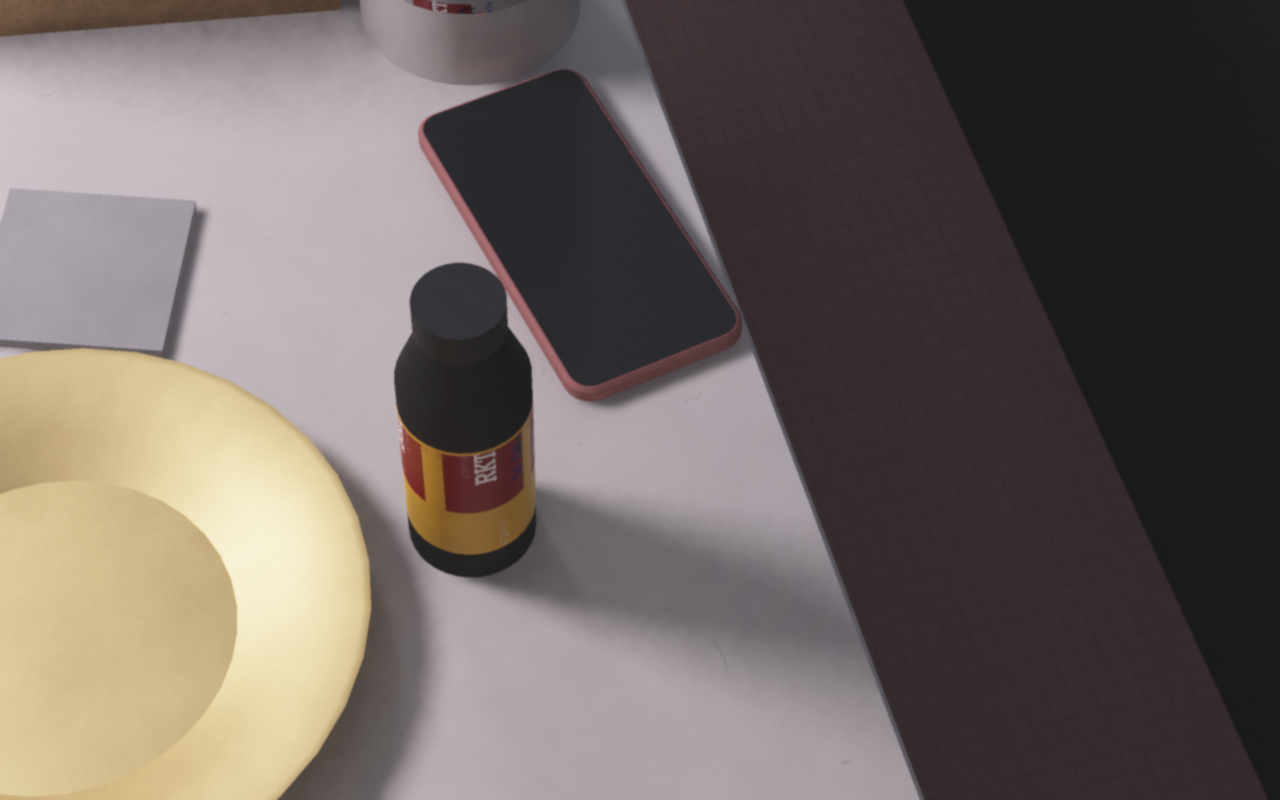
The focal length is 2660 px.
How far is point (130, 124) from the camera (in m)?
1.026
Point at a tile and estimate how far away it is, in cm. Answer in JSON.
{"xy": [91, 270], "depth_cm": 97.9}
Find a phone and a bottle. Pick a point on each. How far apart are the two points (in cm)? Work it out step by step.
Phone: pixel (579, 234), depth ≈ 98.8 cm
Bottle: pixel (466, 425), depth ≈ 83.8 cm
Offset across the image ≈ 7.6 cm
Depth offset = 98.8 - 83.8 = 15.0 cm
Total distance = √(offset across the image² + depth offset²) = √(7.6² + 15.0²) = 16.8 cm
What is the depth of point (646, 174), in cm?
100.6
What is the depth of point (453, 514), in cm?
87.8
